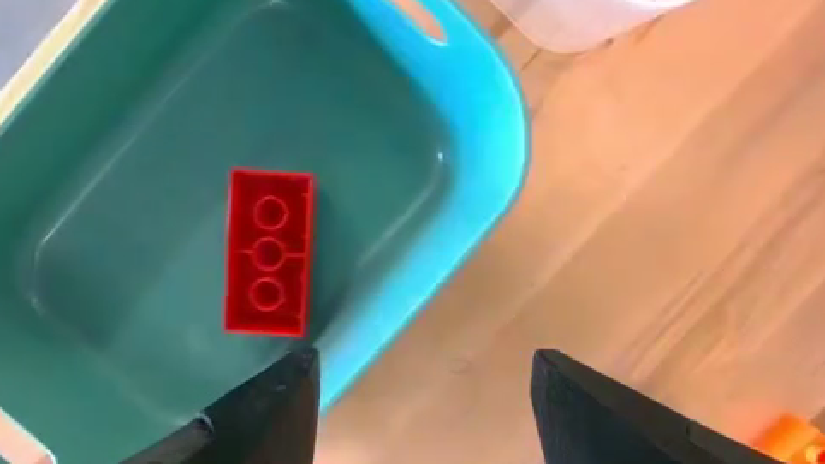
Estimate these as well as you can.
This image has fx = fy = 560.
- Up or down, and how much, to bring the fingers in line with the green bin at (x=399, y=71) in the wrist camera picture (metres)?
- up by 0.059 metres
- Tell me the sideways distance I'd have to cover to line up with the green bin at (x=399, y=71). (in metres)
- left by 0.005 metres
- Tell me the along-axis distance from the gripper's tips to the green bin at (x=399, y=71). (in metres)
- 0.147 metres
